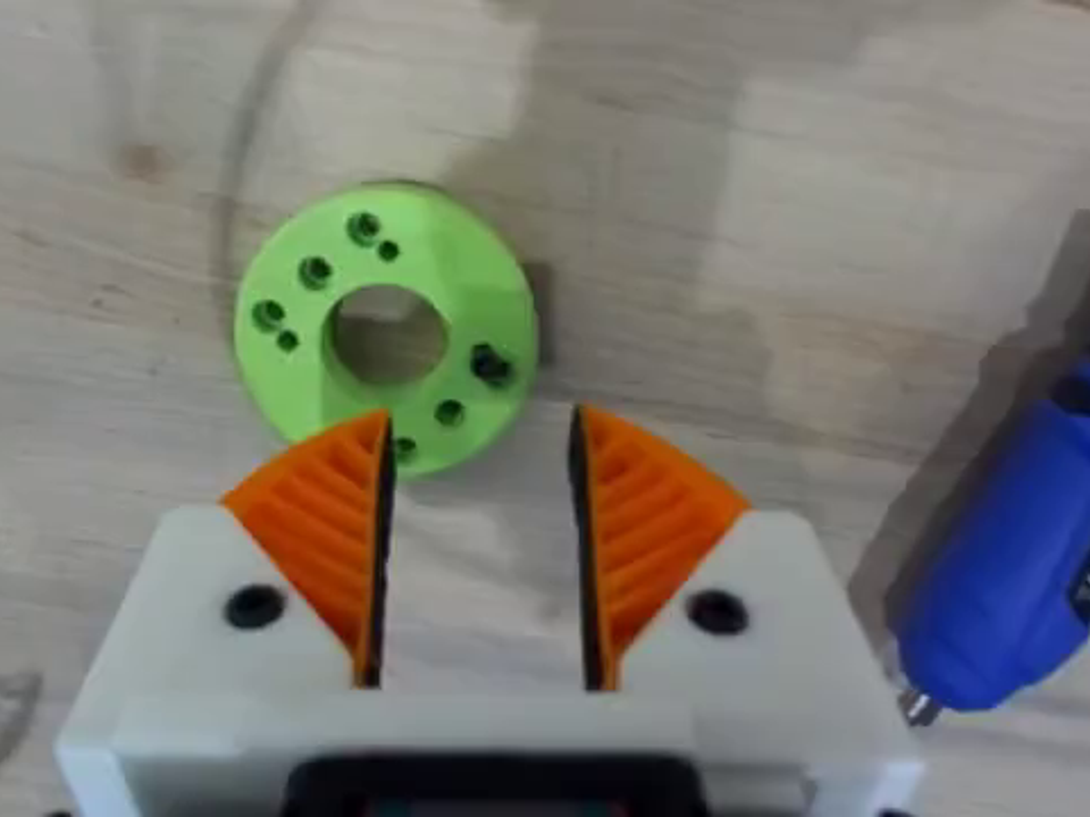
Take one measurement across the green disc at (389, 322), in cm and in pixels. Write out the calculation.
Actual span ~ 8.7 cm
Opposite edges: (245, 279), (534, 366)
Span in the image = sqrt((534 - 245)**2 + (366 - 279)**2) = 302 px
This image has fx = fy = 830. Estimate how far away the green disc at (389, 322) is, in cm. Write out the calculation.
Depth = focal length * actual span / span in the image = 830 * 8.7 / 302 = 23.9 cm
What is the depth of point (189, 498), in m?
0.28
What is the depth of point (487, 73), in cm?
23.1
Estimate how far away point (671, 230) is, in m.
0.25
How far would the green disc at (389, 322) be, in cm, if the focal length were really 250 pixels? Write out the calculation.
Depth = focal length * actual span / span in the image = 250 * 8.7 / 302 = 7.2 cm
